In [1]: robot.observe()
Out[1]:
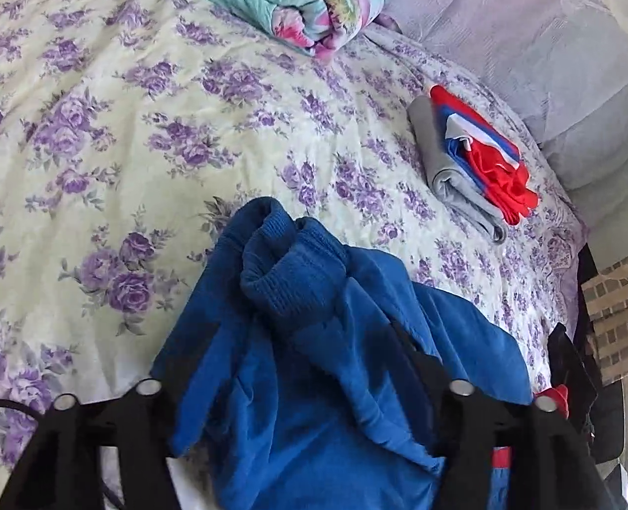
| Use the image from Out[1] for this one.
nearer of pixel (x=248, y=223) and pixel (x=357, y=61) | Pixel (x=248, y=223). |
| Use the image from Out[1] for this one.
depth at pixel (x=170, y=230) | 15 centimeters. |
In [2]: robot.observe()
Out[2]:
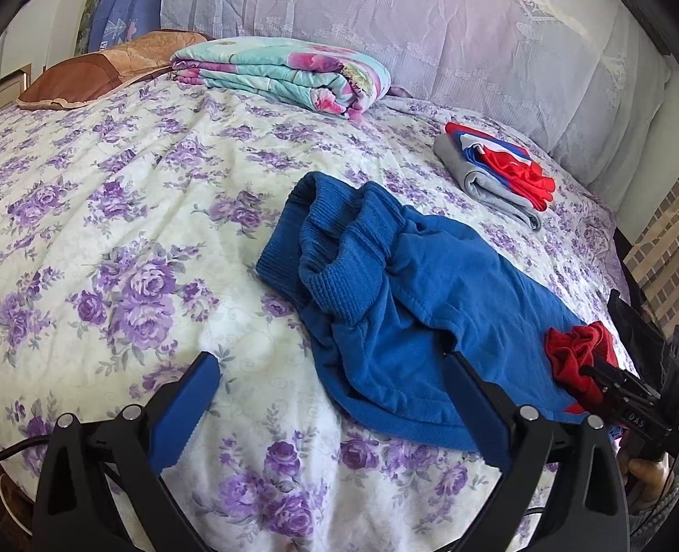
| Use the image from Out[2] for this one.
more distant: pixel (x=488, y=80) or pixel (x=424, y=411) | Pixel (x=488, y=80). |
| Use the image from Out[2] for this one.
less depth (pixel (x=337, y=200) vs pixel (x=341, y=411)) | Pixel (x=341, y=411). |
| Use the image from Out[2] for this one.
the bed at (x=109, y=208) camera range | 13 centimeters. |
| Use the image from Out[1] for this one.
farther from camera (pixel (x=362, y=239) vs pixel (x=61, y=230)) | Pixel (x=362, y=239). |
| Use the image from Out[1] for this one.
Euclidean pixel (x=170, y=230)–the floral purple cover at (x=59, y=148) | 9 centimeters. |
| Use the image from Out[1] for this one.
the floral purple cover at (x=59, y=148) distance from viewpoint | 12 centimeters. |
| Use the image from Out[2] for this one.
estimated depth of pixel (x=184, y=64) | 38 centimeters. |
